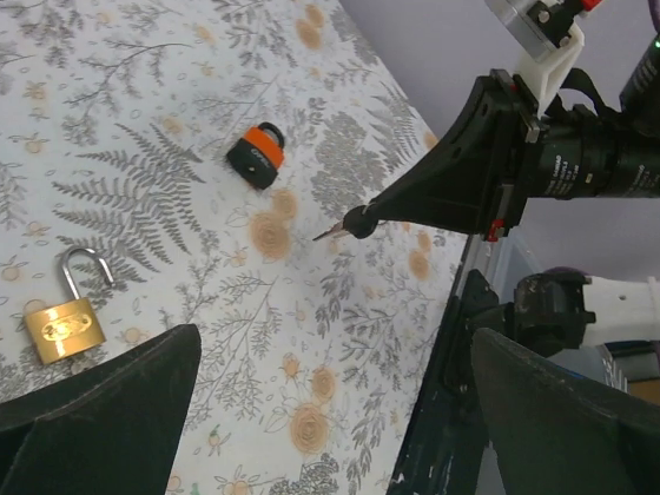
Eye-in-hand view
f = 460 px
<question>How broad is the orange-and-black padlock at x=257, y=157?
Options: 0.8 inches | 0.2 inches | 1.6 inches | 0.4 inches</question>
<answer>1.6 inches</answer>
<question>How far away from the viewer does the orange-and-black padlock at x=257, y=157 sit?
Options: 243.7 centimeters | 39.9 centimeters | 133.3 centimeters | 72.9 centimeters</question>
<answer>39.9 centimeters</answer>
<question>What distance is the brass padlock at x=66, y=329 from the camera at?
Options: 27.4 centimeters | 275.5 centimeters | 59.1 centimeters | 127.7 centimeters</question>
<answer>27.4 centimeters</answer>
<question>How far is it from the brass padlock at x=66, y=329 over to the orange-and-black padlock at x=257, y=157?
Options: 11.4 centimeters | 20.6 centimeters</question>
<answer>20.6 centimeters</answer>
